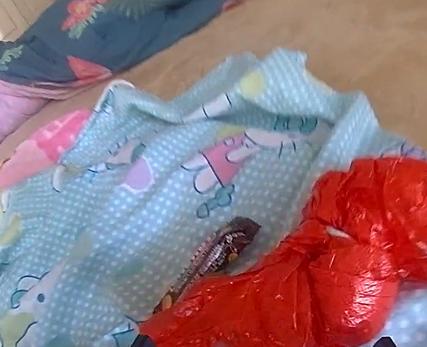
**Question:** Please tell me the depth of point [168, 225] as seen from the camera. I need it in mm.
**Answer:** 241 millimeters.

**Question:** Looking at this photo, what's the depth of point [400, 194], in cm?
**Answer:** 11.4 centimeters.

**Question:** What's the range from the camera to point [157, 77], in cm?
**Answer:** 57.3 centimeters.

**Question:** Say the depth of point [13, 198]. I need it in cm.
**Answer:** 34.7 centimeters.

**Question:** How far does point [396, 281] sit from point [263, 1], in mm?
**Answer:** 691 millimeters.

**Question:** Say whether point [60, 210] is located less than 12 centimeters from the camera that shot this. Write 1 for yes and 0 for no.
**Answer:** 0

